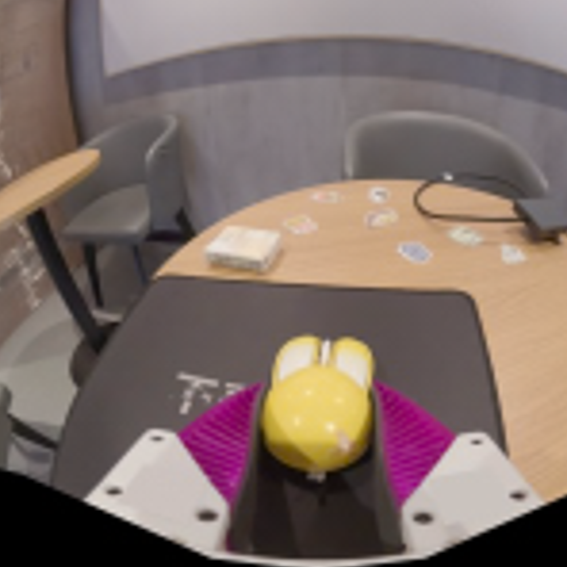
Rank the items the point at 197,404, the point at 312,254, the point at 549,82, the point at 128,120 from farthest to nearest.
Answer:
the point at 128,120 → the point at 549,82 → the point at 312,254 → the point at 197,404

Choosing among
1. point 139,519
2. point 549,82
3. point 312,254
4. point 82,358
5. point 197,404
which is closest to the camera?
point 139,519

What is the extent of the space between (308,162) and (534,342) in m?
1.314

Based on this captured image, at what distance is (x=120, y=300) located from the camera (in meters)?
1.595

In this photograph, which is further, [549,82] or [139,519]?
[549,82]

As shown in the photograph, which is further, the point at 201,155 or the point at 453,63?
the point at 201,155

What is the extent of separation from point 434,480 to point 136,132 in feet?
5.835

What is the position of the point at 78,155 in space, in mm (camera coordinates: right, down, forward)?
(-690, -405, 889)

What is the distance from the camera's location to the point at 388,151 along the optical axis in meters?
0.987

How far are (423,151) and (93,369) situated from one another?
1.106 meters

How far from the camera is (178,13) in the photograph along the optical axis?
3.341 ft

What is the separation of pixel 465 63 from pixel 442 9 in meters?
0.236

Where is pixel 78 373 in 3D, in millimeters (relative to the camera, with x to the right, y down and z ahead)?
(-915, 403, 1234)

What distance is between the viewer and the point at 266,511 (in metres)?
0.149

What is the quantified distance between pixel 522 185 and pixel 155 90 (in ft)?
5.173

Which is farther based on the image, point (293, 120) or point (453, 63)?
point (293, 120)

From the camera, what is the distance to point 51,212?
1523mm

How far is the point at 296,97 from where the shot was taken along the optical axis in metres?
1.208

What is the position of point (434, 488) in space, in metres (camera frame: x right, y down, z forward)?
(0.038, 0.055, 0.070)

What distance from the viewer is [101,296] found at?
1.578m

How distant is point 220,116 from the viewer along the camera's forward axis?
4.428 feet

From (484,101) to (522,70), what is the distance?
231 millimetres

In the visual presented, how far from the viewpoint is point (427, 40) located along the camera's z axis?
88.5 centimetres
